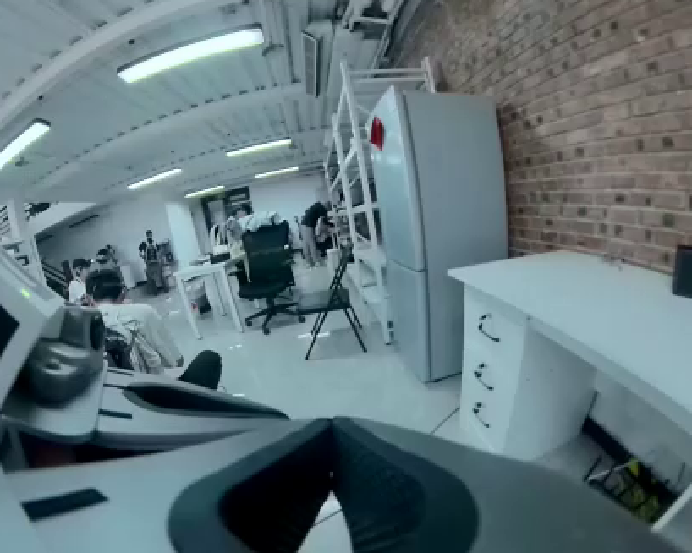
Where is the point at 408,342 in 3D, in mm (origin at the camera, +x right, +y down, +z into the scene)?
(378, 394, 1485)

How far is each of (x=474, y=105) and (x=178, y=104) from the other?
3.662m

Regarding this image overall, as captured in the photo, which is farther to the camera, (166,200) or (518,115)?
(166,200)

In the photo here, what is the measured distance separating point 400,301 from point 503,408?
2.923 feet

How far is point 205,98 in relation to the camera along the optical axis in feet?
9.295

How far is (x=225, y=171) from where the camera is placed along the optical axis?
4219mm

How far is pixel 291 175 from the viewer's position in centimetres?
426.0

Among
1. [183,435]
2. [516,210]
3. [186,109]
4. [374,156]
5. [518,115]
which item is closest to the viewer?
[183,435]

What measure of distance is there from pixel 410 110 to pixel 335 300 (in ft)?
3.949

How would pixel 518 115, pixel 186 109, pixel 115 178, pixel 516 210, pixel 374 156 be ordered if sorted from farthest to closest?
pixel 115 178
pixel 186 109
pixel 374 156
pixel 516 210
pixel 518 115

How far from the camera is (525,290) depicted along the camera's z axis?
2.048ft

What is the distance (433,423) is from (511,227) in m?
1.097

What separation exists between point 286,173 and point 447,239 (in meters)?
3.811

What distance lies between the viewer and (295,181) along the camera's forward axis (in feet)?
14.123

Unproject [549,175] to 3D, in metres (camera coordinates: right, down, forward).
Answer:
(0.898, -0.457, 0.935)

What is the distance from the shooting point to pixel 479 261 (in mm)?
1217

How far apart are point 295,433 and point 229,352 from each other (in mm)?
2339

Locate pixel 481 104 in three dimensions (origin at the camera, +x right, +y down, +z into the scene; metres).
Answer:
(0.658, -0.842, 1.044)

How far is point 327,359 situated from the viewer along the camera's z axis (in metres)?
1.800

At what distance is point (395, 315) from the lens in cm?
170.4

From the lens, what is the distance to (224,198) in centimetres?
417.4

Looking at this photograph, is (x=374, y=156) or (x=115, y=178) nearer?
(x=374, y=156)

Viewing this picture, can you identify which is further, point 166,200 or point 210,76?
point 166,200
